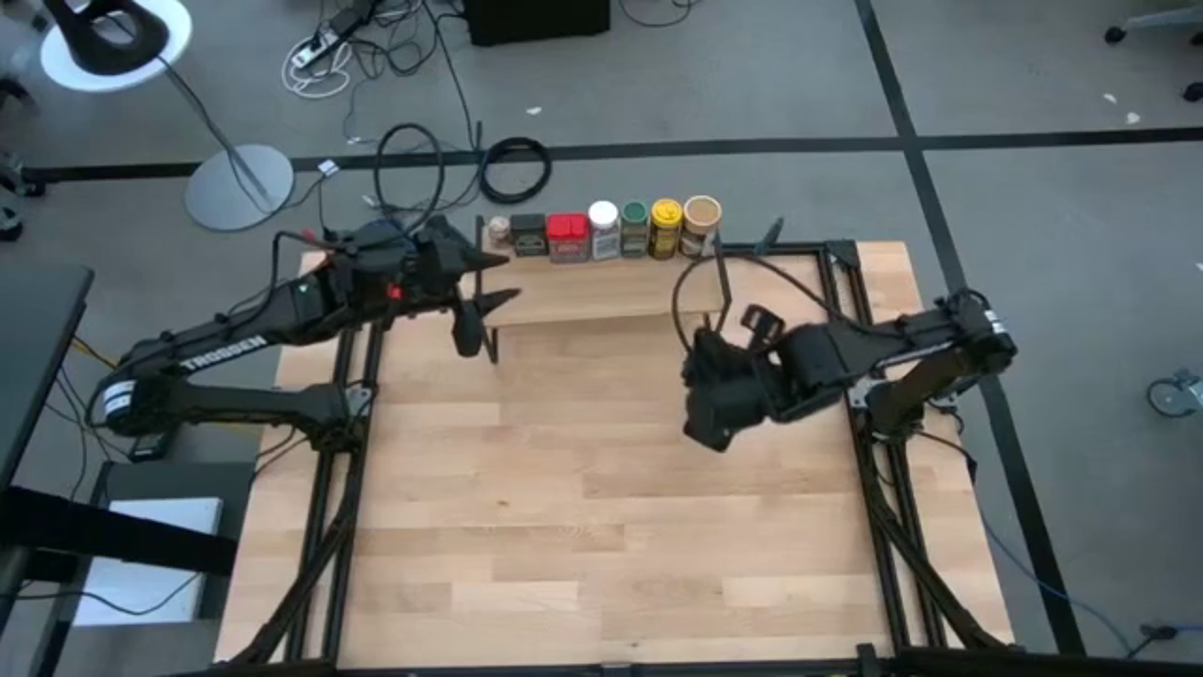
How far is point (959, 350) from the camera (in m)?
0.692
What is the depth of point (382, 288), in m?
0.685
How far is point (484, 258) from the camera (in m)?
0.802
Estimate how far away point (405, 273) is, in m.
0.735
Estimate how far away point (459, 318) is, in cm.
73.6
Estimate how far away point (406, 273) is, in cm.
73.5
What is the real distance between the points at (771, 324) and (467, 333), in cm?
37.3
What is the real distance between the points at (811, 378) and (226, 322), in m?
0.639
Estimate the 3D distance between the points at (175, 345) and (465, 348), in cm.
31.7
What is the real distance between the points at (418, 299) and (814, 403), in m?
0.471
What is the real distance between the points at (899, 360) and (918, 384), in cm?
25.2
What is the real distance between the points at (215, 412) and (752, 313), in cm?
70.3
